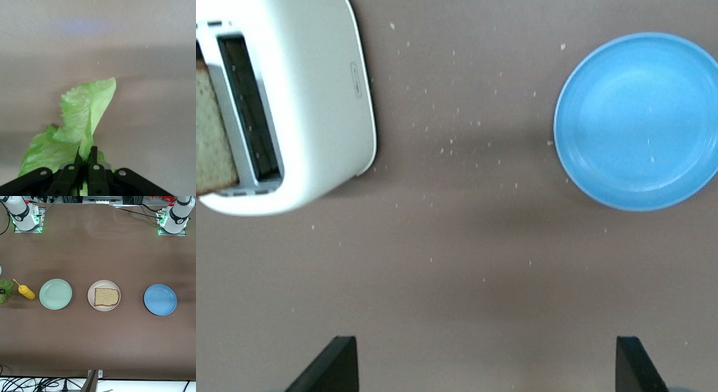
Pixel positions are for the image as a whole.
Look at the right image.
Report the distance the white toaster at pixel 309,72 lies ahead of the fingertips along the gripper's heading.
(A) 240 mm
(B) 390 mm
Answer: A
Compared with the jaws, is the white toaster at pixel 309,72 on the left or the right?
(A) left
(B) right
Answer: A
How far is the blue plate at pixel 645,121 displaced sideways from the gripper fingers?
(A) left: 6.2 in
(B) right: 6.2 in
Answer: B
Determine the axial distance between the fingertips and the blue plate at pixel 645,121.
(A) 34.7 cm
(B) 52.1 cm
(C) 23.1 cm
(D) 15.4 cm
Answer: A
